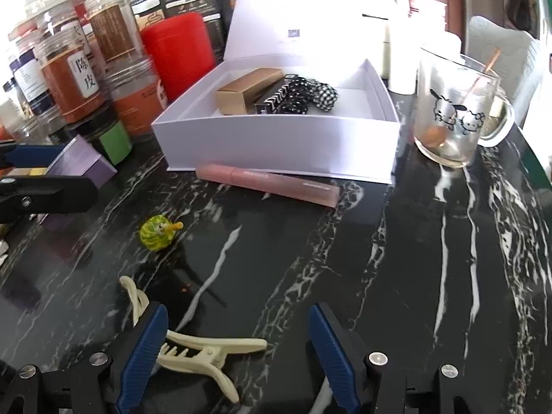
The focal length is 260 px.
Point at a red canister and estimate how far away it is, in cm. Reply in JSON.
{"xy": [180, 51], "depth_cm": 29.4}
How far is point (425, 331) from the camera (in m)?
0.120
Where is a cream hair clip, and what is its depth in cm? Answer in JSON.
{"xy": [201, 354], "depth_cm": 12.4}
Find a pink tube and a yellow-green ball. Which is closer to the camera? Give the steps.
Pink tube: at (270, 185), depth ≈ 21.0 cm
Yellow-green ball: at (157, 234), depth ≈ 18.3 cm
Comparison: 18.3 < 21.0
Closer: yellow-green ball
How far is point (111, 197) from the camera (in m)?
0.268
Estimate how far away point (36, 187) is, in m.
0.094
